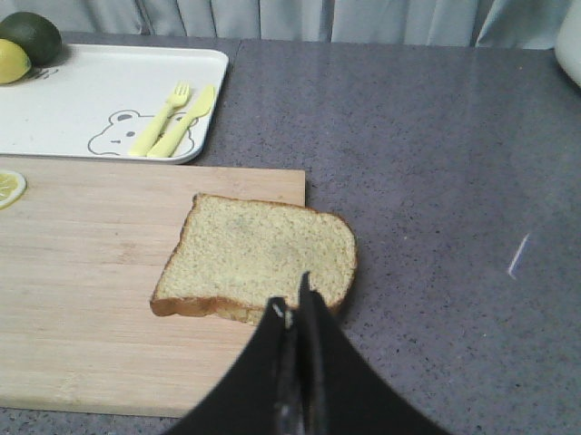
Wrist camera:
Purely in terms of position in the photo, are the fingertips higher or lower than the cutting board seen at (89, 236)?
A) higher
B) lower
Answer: B)
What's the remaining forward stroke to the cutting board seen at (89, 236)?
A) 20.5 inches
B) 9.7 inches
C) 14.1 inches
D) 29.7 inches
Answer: B)
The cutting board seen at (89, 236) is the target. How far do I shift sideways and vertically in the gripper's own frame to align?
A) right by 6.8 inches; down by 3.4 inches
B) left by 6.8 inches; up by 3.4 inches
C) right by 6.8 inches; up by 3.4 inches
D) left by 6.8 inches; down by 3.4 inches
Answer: D)
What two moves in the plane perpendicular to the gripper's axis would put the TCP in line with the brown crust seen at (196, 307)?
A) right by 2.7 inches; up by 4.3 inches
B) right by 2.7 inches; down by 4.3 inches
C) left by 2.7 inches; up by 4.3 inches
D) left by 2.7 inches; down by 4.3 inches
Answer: D)
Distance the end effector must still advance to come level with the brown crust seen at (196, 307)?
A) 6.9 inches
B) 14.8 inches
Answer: A)
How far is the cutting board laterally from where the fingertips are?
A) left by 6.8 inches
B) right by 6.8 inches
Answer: A)
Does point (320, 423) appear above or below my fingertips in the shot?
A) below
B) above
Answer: A)
